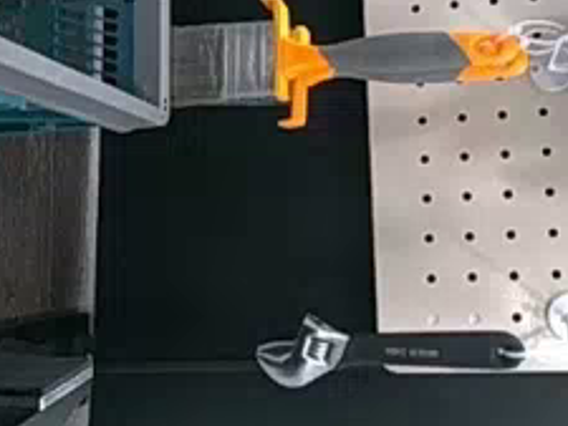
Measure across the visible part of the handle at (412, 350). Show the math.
Physical span ≈ 9.9 cm
Opposite edges: (347, 350), (523, 350)
Apparent span = 523 - 347 = 176 px
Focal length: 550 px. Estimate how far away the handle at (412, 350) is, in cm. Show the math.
Distance = focal length · physical span / apparent span = 550 · 9.9 / 176 = 30.9 cm
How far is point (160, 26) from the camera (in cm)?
33.9
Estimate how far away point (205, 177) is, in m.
0.465
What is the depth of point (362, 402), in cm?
43.4
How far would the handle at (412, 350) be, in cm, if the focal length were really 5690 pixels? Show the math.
Distance = focal length · physical span / apparent span = 5690 · 9.9 / 176 = 320.1 cm
